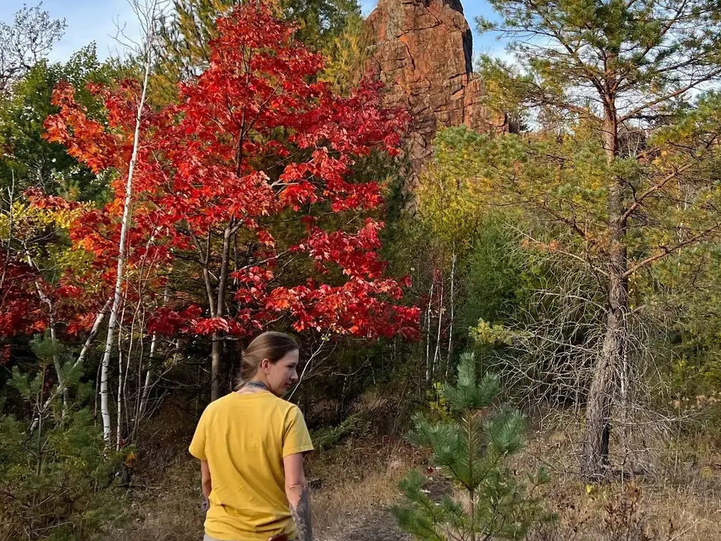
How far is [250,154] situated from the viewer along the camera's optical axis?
34.4 ft

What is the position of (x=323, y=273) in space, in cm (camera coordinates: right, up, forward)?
(-47, -1, 1098)

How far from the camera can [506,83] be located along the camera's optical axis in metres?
10.1

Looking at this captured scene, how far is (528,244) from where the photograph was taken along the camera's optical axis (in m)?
10.1

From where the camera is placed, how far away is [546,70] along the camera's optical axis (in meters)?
9.97

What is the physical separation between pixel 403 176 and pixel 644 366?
541 centimetres

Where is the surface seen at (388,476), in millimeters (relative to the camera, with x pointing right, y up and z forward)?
(404, -2669, 10980)

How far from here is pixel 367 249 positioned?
10089mm

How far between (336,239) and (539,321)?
280cm

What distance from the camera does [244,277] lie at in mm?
9923

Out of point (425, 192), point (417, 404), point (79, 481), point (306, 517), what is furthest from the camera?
point (425, 192)

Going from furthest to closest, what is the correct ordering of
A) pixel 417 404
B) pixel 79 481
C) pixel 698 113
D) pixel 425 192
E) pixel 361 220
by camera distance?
pixel 425 192, pixel 417 404, pixel 361 220, pixel 698 113, pixel 79 481

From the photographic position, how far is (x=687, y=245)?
939 cm

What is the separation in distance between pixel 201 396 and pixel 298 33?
5.68 meters

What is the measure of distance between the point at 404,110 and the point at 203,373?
5.12 meters

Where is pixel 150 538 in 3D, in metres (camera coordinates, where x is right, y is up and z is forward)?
(-1.82, -2.33, 7.73)

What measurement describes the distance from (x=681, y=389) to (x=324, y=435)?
6059mm

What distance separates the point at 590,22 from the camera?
31.3 ft

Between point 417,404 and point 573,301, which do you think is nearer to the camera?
point 573,301

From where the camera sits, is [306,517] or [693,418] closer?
[306,517]

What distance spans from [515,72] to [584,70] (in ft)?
2.94

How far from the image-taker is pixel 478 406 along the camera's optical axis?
3954mm

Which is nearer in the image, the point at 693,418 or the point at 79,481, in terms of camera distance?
the point at 79,481
